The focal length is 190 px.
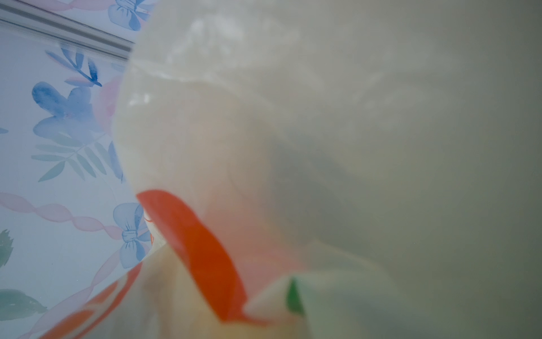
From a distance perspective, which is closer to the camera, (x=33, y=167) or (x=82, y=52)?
(x=33, y=167)

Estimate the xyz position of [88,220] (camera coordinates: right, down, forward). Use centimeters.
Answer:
(-34.9, 9.9, 39.4)

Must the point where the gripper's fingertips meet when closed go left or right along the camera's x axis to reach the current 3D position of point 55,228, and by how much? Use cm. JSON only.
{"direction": "left", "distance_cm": 38.1}

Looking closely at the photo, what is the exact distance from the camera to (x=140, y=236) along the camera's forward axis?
18.06 inches

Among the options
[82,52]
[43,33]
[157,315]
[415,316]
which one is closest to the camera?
[157,315]

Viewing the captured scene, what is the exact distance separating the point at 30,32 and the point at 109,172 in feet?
0.85

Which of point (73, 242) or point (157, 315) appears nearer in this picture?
point (157, 315)

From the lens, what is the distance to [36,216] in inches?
13.56

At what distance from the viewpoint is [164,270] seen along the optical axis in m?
0.12

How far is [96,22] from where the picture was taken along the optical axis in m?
0.36

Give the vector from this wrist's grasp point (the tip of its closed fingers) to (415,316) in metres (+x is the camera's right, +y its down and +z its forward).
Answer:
(0.171, 0.095, 0.107)

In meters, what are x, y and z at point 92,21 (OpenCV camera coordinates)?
(-0.304, -0.260, 0.353)

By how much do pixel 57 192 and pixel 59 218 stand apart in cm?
4.6

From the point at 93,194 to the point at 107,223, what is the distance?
65mm

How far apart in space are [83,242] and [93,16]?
15.97 inches

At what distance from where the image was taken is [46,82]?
0.35m

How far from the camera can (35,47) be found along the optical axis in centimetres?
34.3

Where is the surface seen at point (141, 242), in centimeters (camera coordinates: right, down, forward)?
(-27.9, 16.6, 46.0)

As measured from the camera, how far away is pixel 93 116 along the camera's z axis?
1.312 ft

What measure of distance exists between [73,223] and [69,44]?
32.9 centimetres

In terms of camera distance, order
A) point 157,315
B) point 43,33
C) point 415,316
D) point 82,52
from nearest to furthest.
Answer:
point 157,315
point 415,316
point 43,33
point 82,52

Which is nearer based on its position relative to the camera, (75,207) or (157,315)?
(157,315)

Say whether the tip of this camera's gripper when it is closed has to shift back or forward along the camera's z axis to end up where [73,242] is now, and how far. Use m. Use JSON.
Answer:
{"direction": "forward", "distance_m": 0.283}

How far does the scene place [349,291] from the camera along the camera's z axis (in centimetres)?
12.1

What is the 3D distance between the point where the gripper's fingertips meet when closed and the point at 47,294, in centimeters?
49.5

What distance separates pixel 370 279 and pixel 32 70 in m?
0.60

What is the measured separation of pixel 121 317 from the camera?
66mm
